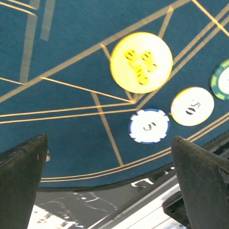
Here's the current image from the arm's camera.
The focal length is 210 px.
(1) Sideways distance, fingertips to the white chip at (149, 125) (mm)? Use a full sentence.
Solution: To line the gripper up with the white chip at (149, 125), it needs to move 39 millimeters right.
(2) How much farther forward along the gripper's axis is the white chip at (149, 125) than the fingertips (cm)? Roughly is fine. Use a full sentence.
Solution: Depth-wise, along the approach, the white chip at (149, 125) lies in front of the fingers by 4 centimeters.
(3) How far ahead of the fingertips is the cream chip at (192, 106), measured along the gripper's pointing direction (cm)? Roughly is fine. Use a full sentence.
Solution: The axial distance from the jaws to the cream chip at (192, 106) is 5 centimeters.
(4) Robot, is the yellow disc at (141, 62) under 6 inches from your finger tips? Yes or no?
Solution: Yes
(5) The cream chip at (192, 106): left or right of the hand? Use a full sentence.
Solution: To bring the tool in line with the cream chip at (192, 106), nudge it right.
